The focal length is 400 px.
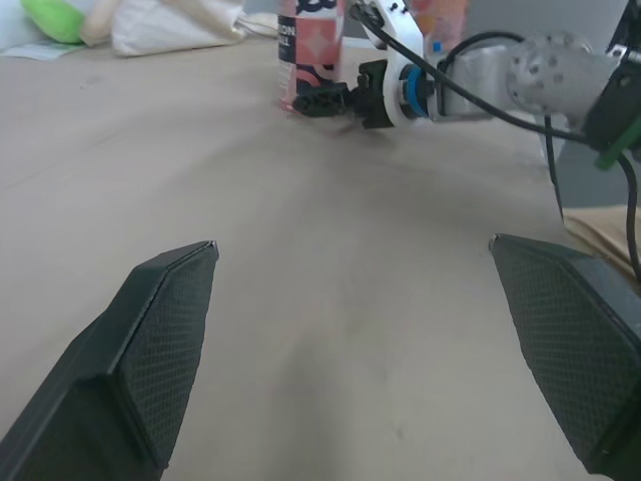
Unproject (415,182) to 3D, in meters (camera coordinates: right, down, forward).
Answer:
(0.075, -0.046, 0.316)

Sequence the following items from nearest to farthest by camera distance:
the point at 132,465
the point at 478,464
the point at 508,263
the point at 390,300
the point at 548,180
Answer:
the point at 132,465 → the point at 508,263 → the point at 478,464 → the point at 390,300 → the point at 548,180

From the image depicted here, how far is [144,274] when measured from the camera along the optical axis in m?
0.074

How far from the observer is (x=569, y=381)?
2.75 inches

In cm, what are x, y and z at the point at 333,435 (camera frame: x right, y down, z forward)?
(0.4, 7.4, 14.8)

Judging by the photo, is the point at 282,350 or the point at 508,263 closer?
the point at 508,263

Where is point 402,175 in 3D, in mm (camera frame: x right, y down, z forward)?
(66, -53, 324)

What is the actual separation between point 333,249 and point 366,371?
0.272ft

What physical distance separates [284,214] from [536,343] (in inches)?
7.78

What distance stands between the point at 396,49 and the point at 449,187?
0.118m

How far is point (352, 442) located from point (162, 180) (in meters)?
0.226

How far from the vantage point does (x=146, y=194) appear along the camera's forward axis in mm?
273

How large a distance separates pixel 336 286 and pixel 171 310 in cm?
14.3

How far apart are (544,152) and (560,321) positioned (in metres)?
0.360

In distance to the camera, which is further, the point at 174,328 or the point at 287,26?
the point at 287,26

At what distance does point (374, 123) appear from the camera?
1.195 ft

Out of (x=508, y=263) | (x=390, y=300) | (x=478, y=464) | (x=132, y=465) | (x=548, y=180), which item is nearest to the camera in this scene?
(x=132, y=465)

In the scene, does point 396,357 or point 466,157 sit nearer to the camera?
point 396,357

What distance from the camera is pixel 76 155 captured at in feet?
1.041

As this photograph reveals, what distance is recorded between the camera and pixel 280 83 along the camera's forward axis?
1.323 feet

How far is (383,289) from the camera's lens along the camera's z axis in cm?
21.1

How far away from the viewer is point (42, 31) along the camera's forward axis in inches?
25.78

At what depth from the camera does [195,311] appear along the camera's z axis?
86 millimetres
